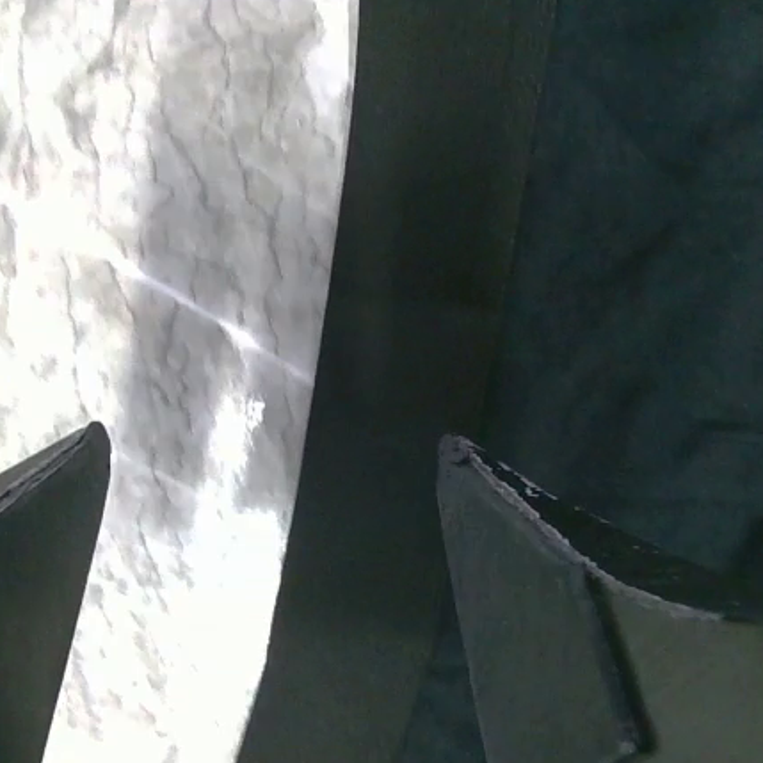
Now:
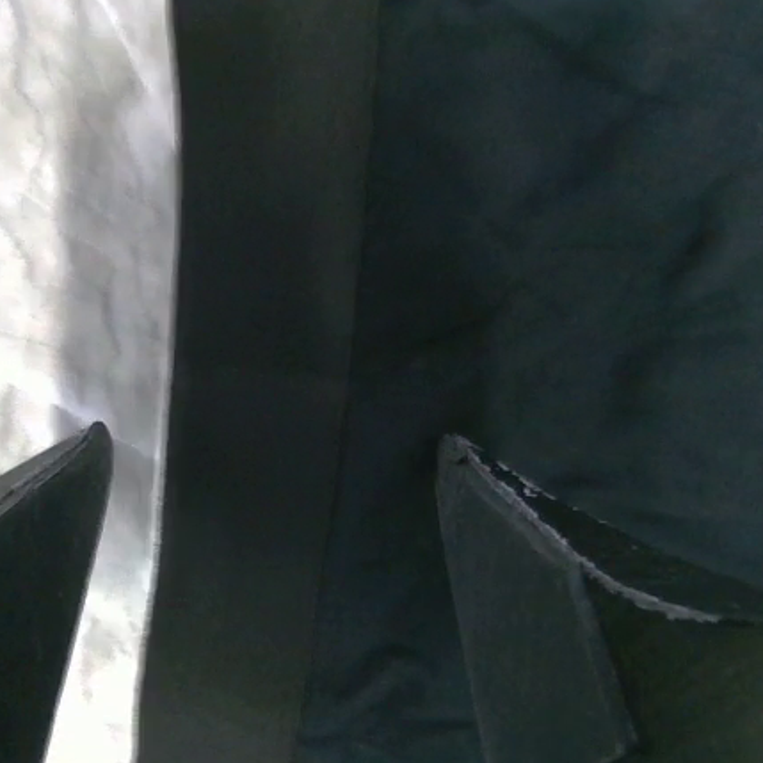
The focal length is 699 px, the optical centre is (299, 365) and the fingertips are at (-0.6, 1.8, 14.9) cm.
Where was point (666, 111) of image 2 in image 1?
out of view
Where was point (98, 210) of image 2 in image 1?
[273, 140]
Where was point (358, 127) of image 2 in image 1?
[527, 66]
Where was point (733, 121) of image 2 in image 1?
out of view
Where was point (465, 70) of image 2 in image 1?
[641, 9]
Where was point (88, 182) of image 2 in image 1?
[265, 114]
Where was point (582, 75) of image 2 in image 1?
[762, 13]
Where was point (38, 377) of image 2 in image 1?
[202, 299]
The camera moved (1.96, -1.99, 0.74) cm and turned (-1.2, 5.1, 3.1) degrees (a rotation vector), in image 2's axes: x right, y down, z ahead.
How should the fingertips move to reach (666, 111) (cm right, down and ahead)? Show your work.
Match in image 1: out of view, so can't triangulate
Estimated depth ≈ 13.5 cm
Right of the camera = (x - centre x) × depth / focal length = (666 - 299) × 13.5 / 699 = 7.1 cm
Down from the camera = (y - centre y) × depth / focal length = (111 - 365) × 13.5 / 699 = -4.9 cm
From the fingertips = (right, down, depth) - fingertips = (7.1, -4.9, 13.5) - (-0.6, 1.8, 14.9) = (7.7, -6.7, -1.4) cm
Between the fingers? no
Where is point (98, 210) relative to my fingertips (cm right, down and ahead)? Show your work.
Match in image 1: (273, 140)
Lens distortion: small
Without the rotation = (273, 140) rotated by (1.2, -5.1, -3.1) degrees = (197, 125)
Shift in x = 197 - 98 = 99 px
Pixels from centre = 197 - 299 = -102 px
Depth = (focal length × move right - pixels from centre × move ahead) / shift = (699 × 1.96 - (-102) × 0.74) / 99 = (1370.04 - (-75.48)) / 99 = 1445.52 / 99 = 14.6 cm
Right of the camera = (x - centre x) × depth / focal length = (98 - 299) × 14.6 / 699 = -4.2 cm
Down from the camera = (y - centre y) × depth / focal length = (210 - 365) × 14.6 / 699 = -3.2 cm
From the fingertips = (right, down, depth) - fingertips = (-4.2, -3.2, 14.6) - (-0.6, 1.8, 14.9) = (-3.6, -5.0, -0.3) cm
Between the fingers? no
